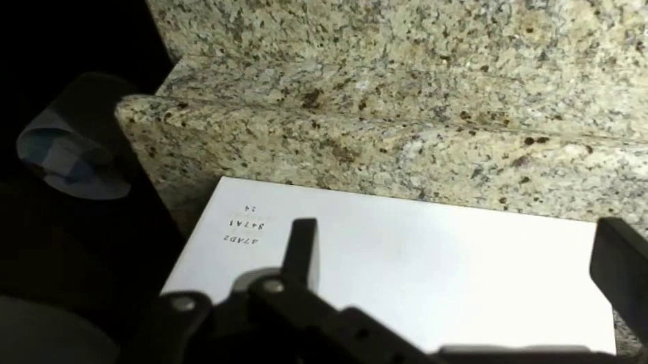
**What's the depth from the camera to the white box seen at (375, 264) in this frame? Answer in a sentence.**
It's about 46 centimetres away.

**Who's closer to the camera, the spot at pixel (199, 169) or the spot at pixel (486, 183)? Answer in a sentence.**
Pretty sure it's the spot at pixel (486, 183).

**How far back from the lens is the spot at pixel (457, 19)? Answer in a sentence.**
I'd estimate 47 centimetres.

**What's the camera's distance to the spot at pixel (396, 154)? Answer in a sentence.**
That's 46 centimetres.

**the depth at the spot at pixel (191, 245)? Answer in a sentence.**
It's roughly 50 centimetres from the lens.

